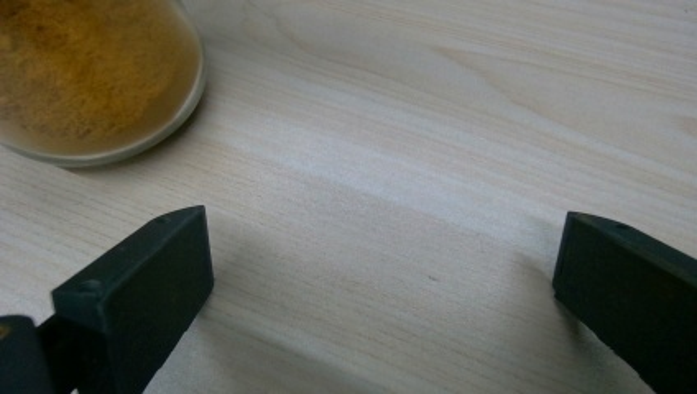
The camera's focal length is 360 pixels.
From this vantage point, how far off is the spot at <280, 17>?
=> 0.172 m
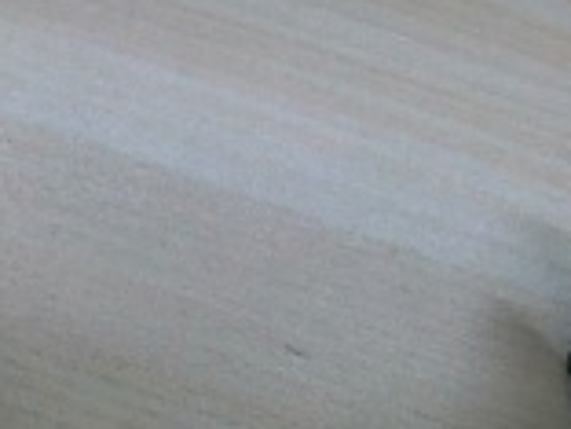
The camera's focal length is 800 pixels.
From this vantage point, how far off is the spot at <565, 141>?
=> 0.142 m
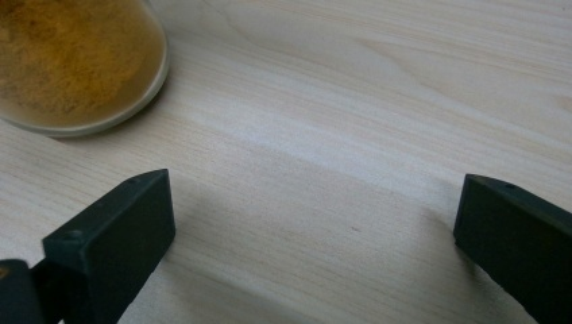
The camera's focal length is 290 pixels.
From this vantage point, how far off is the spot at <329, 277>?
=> 0.106 m
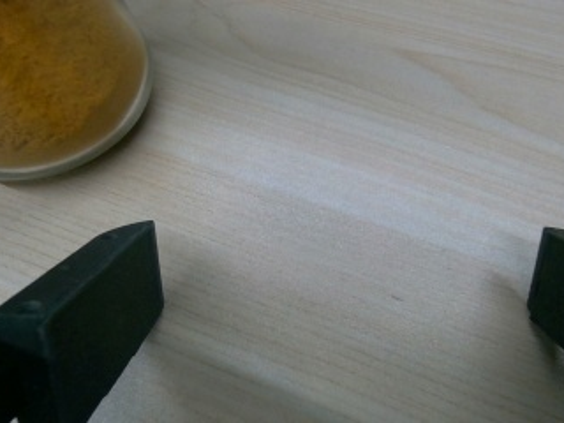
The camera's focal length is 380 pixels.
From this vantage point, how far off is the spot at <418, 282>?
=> 0.114 m
